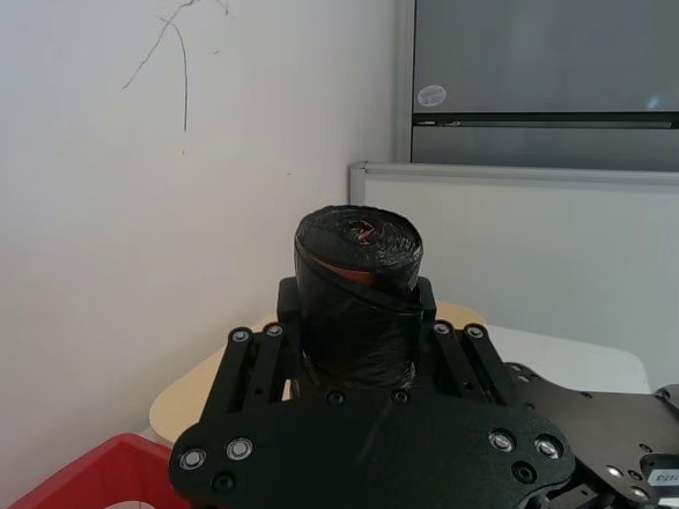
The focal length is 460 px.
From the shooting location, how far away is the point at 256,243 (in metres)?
0.649

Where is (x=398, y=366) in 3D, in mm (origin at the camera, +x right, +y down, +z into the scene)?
(21, 39, 159)

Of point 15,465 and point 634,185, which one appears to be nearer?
point 15,465

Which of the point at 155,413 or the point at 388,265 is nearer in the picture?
the point at 388,265

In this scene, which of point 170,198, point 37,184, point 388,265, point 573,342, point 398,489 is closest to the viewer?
point 398,489

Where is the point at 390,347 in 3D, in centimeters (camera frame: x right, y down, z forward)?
(1.7, 3.2, 15.5)

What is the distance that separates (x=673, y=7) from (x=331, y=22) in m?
0.639

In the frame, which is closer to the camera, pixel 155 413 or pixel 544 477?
pixel 544 477

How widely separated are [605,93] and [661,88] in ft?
0.311

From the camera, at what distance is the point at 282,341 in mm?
152

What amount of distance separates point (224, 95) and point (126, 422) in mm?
388

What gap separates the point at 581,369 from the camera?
1.900ft

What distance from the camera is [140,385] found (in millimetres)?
491

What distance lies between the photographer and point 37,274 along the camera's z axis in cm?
38.0

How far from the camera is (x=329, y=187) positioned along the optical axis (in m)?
0.831

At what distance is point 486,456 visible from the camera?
0.097 meters

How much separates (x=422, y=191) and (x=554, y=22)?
0.459 metres

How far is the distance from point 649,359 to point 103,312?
81.3 cm

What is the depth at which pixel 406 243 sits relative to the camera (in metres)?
0.155

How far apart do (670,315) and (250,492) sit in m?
0.834

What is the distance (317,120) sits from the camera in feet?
2.505

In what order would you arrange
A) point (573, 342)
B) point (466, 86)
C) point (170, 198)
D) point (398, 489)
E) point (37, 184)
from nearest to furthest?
point (398, 489), point (37, 184), point (170, 198), point (573, 342), point (466, 86)

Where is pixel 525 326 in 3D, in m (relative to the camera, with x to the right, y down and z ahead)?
(0.337, 0.131, 0.816)
